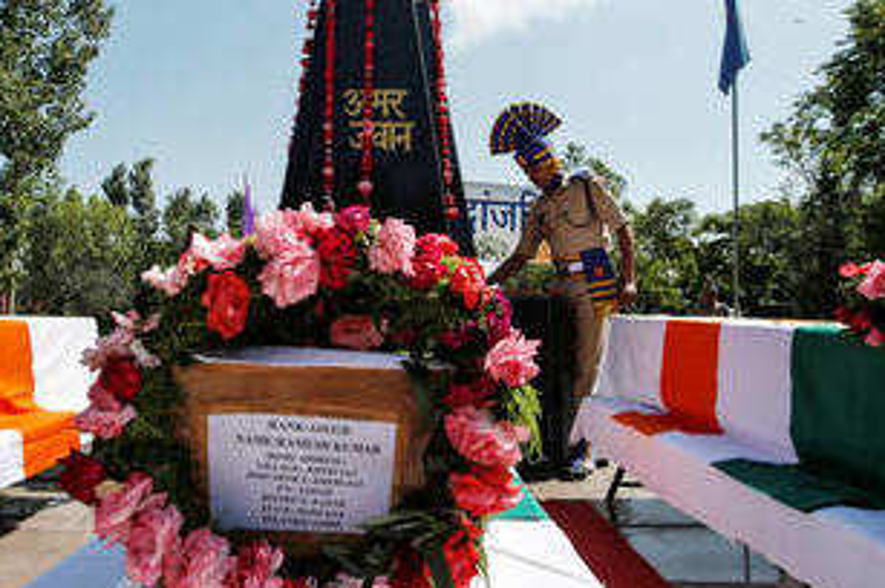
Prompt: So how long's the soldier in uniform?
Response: 1.84 m or so.

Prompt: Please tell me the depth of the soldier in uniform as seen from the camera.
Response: Roughly 4.26 m from the viewpoint.

